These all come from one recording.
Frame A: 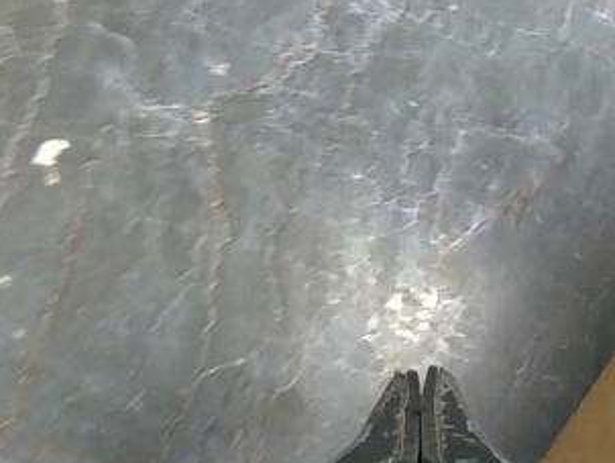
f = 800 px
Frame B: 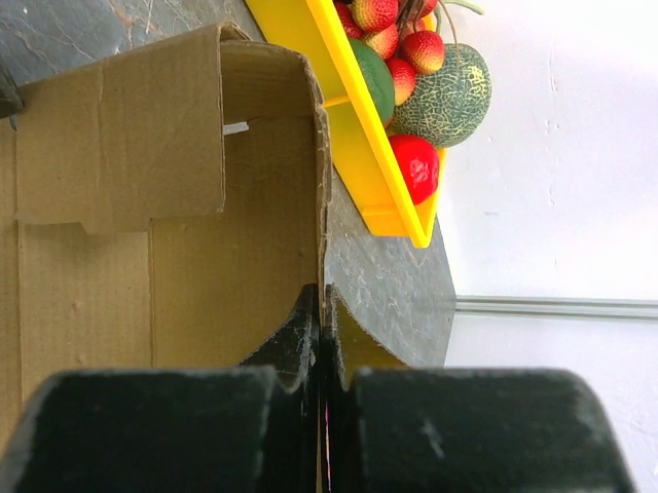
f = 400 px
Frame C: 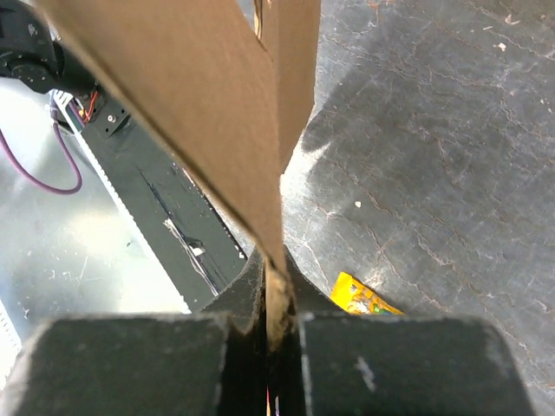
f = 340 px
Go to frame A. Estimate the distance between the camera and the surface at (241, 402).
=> 0.202 m
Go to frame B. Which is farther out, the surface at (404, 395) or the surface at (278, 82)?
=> The surface at (278, 82)
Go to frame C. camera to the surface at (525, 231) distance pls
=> 0.319 m
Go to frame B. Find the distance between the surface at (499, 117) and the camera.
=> 0.572 m
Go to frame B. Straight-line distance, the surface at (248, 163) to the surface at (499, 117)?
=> 0.522 m
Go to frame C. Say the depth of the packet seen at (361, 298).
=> 0.366 m
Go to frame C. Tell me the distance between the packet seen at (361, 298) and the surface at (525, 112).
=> 0.242 m
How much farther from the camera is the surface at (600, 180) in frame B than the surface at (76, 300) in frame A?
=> 0.382 m
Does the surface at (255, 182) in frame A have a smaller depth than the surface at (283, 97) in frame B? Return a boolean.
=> False
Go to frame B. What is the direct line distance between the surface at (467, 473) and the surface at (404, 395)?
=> 0.007 m
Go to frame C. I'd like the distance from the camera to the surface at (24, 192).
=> 0.584 m
